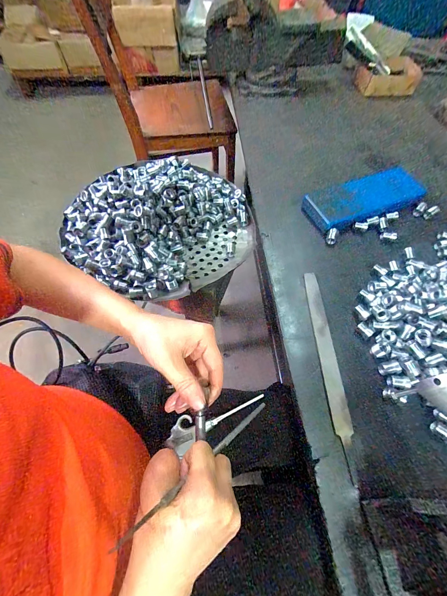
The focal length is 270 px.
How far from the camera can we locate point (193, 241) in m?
0.570

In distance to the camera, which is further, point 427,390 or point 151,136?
point 151,136

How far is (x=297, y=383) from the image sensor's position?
1.262 ft

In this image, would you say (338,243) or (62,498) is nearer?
(62,498)

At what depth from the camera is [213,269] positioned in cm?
52.6

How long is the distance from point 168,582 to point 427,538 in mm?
273

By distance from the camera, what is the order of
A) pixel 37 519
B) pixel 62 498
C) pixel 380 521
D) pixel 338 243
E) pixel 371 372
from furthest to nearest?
pixel 338 243
pixel 371 372
pixel 380 521
pixel 62 498
pixel 37 519

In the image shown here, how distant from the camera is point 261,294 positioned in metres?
0.984

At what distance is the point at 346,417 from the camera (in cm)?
35.3

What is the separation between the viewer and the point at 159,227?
1.714ft

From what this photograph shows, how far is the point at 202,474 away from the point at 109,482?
13.3cm

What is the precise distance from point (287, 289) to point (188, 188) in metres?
0.311

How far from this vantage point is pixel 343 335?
410 millimetres

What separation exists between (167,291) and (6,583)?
1.198 ft

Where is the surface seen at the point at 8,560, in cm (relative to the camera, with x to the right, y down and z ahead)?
(-13.6, 16.6, 16.8)

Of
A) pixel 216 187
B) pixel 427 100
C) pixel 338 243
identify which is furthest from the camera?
pixel 427 100

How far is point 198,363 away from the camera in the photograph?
28.5 centimetres

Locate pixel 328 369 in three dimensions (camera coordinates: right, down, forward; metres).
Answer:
(0.153, 0.104, 0.386)

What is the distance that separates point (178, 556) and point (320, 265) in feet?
1.399

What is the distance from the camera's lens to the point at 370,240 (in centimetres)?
49.8

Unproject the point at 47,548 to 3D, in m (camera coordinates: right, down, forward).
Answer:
(-0.132, 0.188, 0.199)

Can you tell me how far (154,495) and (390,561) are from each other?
0.899 ft

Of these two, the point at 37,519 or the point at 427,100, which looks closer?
the point at 37,519
